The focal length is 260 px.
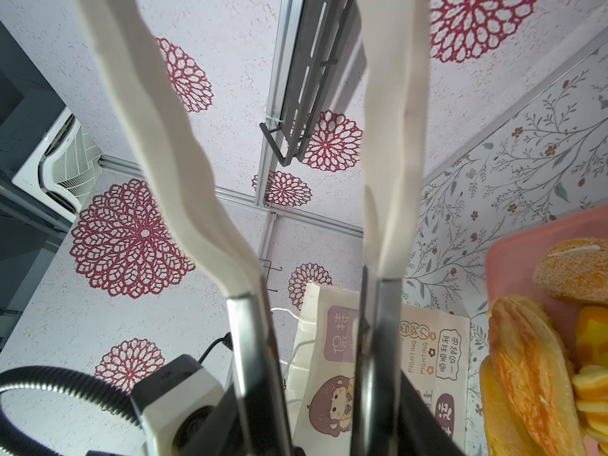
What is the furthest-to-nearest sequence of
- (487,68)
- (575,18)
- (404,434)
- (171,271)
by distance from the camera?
(171,271), (487,68), (575,18), (404,434)

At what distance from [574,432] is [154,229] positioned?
39.20 inches

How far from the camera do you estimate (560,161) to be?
32.8 cm

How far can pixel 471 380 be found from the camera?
40.0 cm

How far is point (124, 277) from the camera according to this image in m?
0.821

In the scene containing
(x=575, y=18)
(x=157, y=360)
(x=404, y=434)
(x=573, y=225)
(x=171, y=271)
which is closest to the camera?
(x=404, y=434)

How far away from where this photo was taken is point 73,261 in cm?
81.2

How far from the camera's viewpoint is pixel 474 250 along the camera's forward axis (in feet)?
1.451

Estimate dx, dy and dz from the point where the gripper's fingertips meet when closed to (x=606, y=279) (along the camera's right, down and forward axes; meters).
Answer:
(0.285, -0.001, 0.129)

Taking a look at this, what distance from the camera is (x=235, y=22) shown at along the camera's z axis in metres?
0.433

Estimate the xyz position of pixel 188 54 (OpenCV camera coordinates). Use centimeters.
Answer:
(-22.0, -31.5, 50.2)

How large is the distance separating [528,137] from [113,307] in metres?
1.065

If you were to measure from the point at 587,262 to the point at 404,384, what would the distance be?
0.298 meters

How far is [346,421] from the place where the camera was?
367 mm

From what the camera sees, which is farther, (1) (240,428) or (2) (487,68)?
(2) (487,68)

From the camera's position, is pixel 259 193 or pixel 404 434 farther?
pixel 259 193

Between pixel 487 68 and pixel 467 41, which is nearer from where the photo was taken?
pixel 467 41

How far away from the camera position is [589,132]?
300 mm

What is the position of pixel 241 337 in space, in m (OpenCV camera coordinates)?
(-0.015, 0.025, 0.065)

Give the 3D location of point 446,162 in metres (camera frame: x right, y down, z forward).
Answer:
(0.339, -0.145, 0.577)

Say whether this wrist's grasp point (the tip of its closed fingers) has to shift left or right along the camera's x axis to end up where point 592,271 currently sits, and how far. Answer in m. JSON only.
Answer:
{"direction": "right", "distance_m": 0.280}

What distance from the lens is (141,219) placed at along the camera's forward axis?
34.62 inches

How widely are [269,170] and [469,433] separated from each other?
71.9 cm

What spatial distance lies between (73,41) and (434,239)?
86.6 cm

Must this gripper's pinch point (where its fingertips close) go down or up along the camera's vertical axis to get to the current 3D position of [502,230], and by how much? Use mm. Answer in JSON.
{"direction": "up", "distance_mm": 45}

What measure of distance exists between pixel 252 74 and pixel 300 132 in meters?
0.158

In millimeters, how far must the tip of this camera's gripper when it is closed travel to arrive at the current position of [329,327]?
303
